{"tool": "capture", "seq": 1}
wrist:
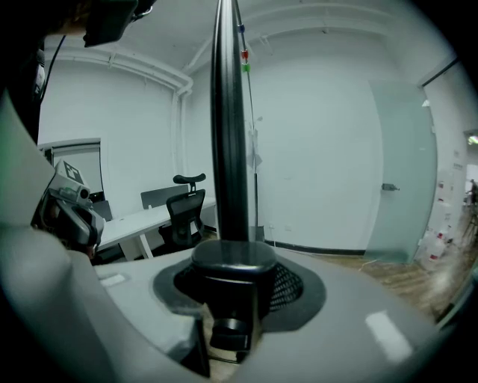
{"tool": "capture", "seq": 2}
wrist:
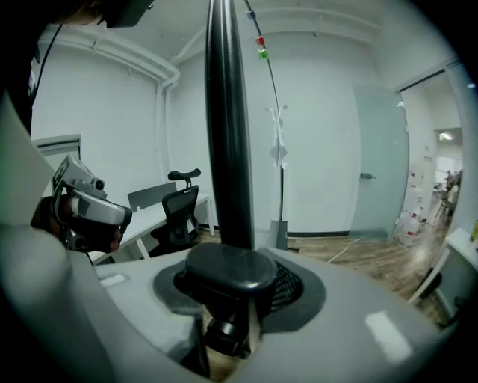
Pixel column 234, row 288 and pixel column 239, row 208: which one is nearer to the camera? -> Pixel column 234, row 288
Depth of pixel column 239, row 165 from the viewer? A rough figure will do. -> About 3in
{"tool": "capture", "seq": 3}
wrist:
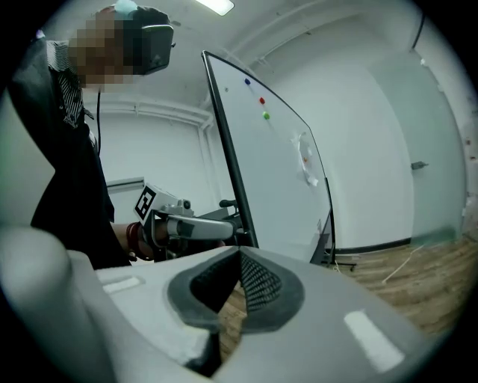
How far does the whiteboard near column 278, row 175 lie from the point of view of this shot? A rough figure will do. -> About 10in
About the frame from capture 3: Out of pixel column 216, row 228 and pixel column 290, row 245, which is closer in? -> Pixel column 216, row 228
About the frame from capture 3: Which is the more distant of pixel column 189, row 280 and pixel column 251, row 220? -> Pixel column 251, row 220
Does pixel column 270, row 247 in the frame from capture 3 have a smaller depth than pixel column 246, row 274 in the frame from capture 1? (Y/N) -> N
